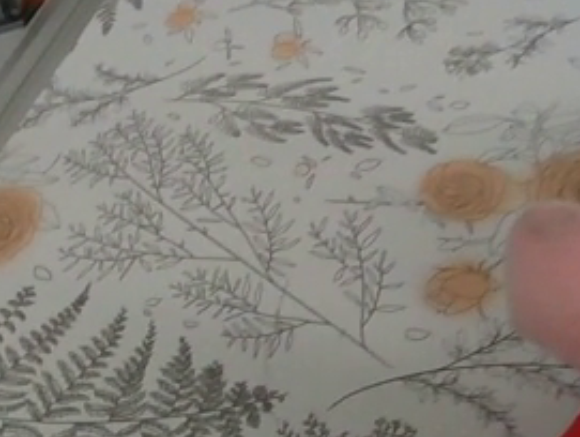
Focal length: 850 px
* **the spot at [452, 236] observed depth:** 28cm
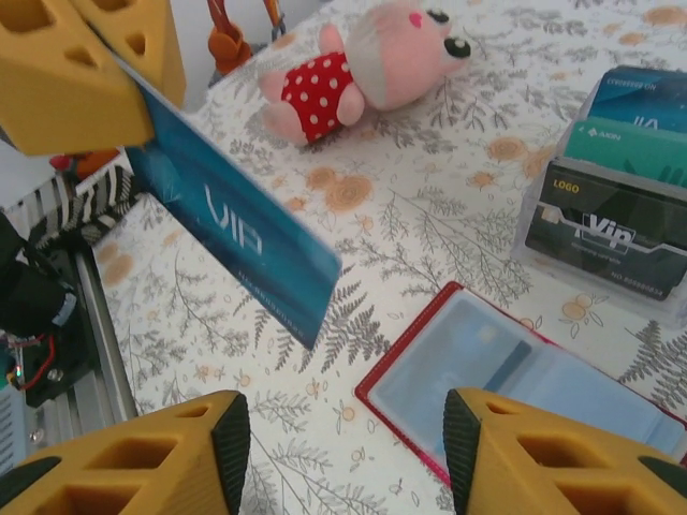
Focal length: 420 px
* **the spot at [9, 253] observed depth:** 38cm
